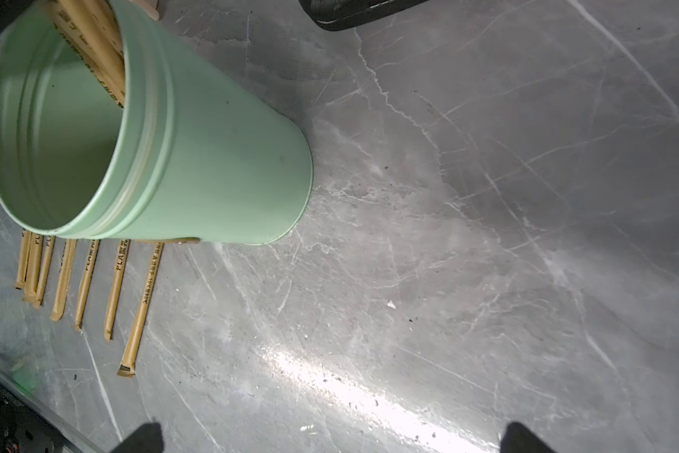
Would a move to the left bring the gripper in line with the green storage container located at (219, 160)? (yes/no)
yes
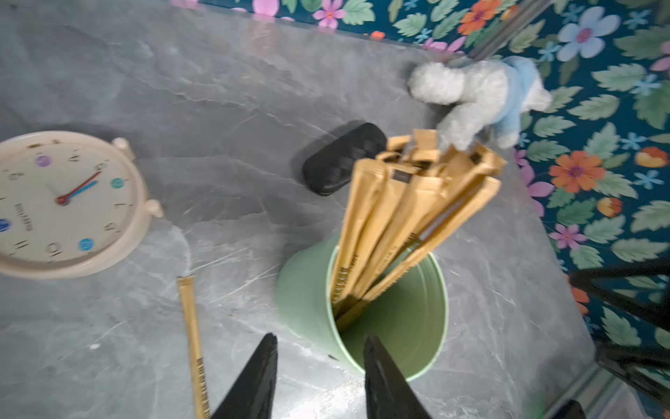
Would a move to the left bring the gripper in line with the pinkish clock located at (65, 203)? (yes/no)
yes
